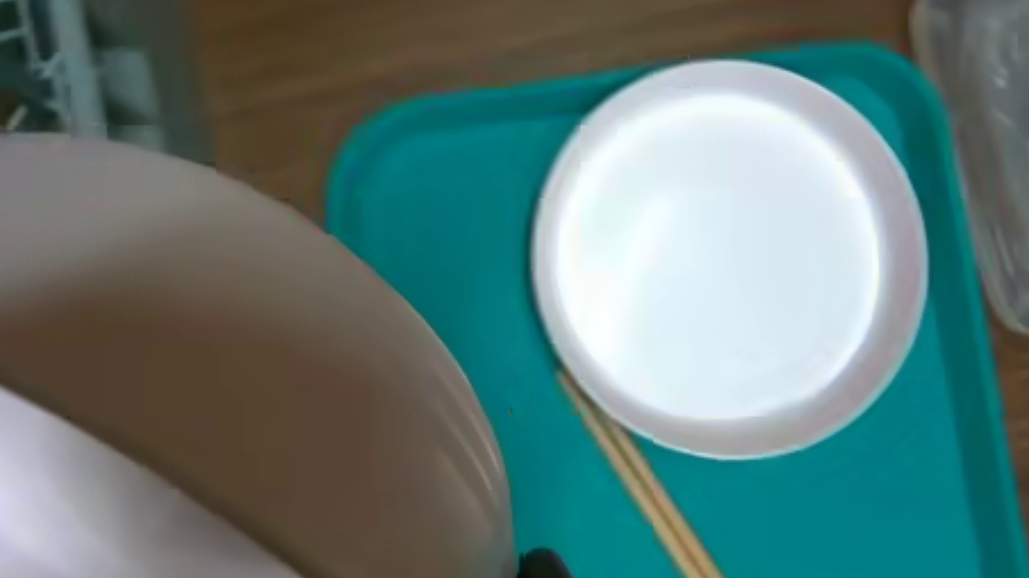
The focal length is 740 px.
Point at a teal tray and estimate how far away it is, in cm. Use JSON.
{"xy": [859, 531], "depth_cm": 36.0}
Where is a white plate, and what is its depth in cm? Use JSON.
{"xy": [731, 246], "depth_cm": 36.0}
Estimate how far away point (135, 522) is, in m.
0.113
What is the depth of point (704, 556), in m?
0.353
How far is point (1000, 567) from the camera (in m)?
0.356
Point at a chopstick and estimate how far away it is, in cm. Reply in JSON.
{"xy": [677, 535], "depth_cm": 35.4}
